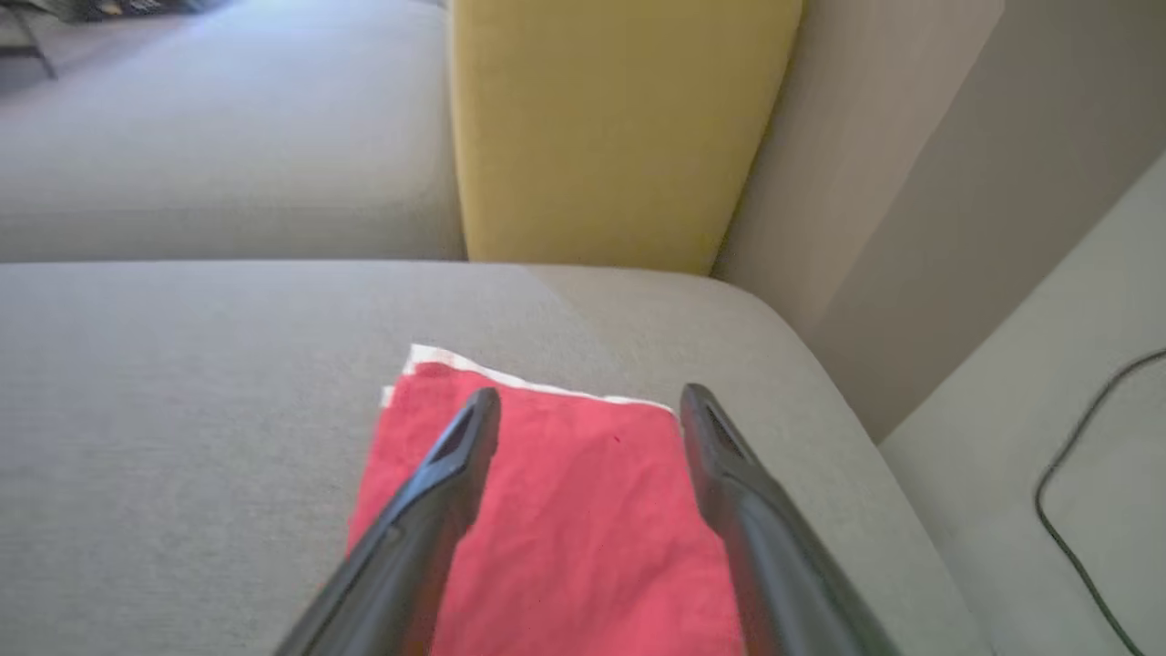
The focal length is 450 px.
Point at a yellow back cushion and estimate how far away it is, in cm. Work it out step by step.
Position in the image: (619, 128)
Edges: (453, 137), (764, 137)
Size in the image = 764 - 453 = 311 px
Physical size ≈ 31.1 cm
Depth = focal length · physical size / size in the image = 450 · 31.1 / 311 = 45.0 cm
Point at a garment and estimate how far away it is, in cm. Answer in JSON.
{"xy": [565, 527], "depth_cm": 18.7}
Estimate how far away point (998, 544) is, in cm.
44.8
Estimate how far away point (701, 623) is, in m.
0.177
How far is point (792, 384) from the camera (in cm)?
33.5
